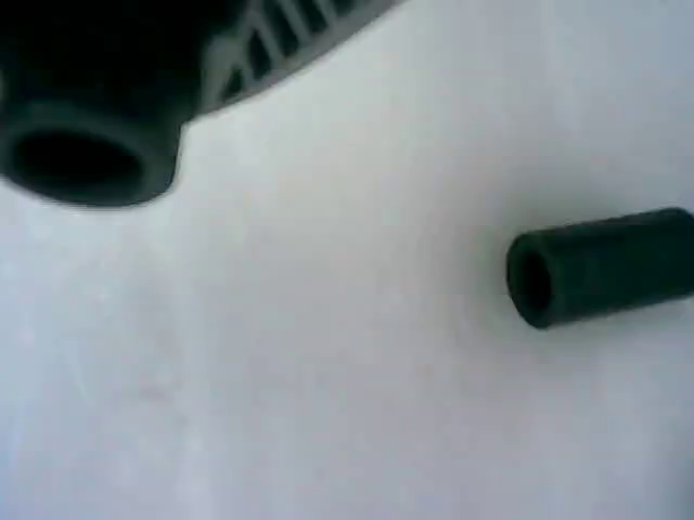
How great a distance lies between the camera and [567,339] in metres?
0.197

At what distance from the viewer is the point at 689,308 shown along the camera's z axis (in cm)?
18.8

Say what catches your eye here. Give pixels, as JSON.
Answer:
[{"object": "sheet", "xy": [325, 379]}, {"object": "black sleeve", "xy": [87, 152]}]

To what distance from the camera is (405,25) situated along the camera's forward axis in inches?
7.40

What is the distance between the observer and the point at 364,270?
0.666ft

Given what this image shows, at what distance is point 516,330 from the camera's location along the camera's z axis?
19.9 centimetres

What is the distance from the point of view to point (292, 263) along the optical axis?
20.7cm

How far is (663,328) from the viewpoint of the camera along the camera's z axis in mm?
191
